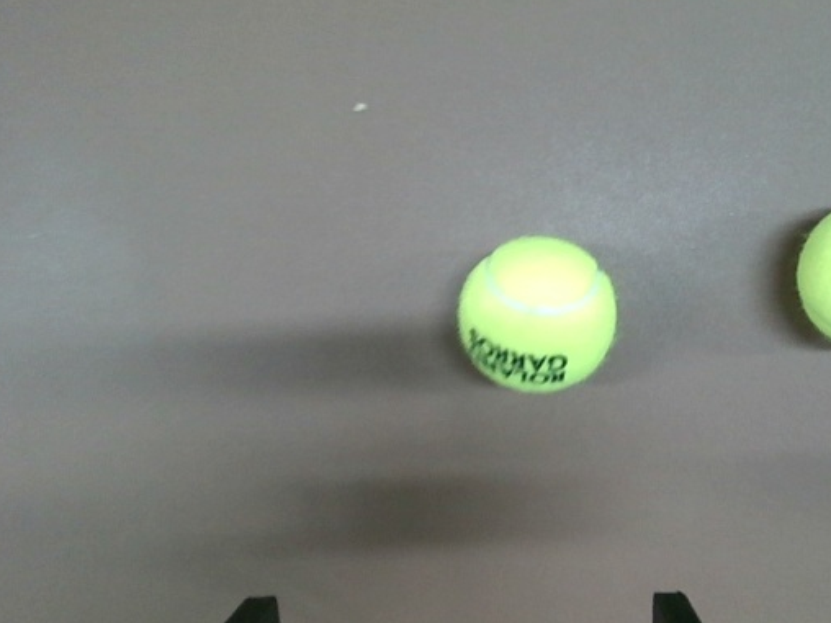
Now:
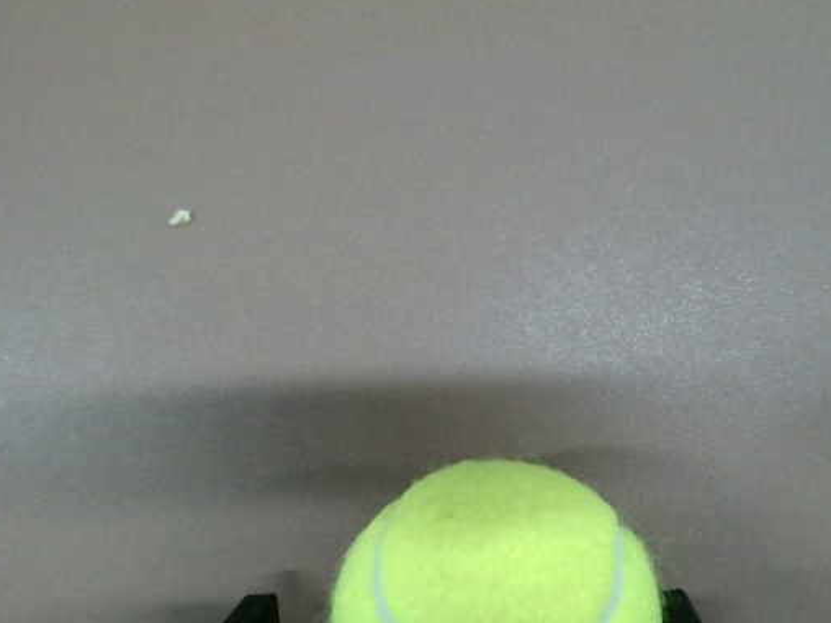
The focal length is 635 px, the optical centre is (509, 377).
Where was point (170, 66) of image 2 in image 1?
[356, 16]
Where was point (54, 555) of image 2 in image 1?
[293, 292]
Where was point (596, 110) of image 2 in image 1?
[595, 53]
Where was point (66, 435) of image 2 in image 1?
[299, 227]
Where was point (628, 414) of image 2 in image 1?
[604, 226]
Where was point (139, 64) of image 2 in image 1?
[338, 14]
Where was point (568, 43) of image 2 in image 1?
[582, 13]
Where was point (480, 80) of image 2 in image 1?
[531, 33]
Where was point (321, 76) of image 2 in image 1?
[442, 26]
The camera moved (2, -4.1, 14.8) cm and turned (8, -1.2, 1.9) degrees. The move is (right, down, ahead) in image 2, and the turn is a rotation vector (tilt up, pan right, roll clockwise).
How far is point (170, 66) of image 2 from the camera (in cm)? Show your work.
In image 1: (356, 16)
Lens distortion: small
Corrected for the turn = (356, 16) rotated by (-8, 1.2, -1.9) degrees = (370, 131)
Disparity in x = 370 - 170 = 200 px
Pixels from centre = 370 - 509 = -139 px
Depth = (focal length · move right - pixels from centre · move ahead) / disparity = (635 · 2 - (-139) · 14.8) / 200 = (1270 - (-2057.2)) / 200 = 3327.2 / 200 = 16.6 cm
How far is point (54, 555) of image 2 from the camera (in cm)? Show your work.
In image 1: (293, 292)
Lens distortion: small
Corrected for the turn = (293, 292) rotated by (-8, 1.2, -1.9) degrees = (308, 388)
Disparity in x = 308 - 54 = 254 px
Pixels from centre = 308 - 509 = -201 px
Depth = (focal length · move right - pixels from centre · move ahead) / disparity = (635 · 2 - (-201) · 14.8) / 254 = (1270 - (-2974.8)) / 254 = 4244.8 / 254 = 16.7 cm
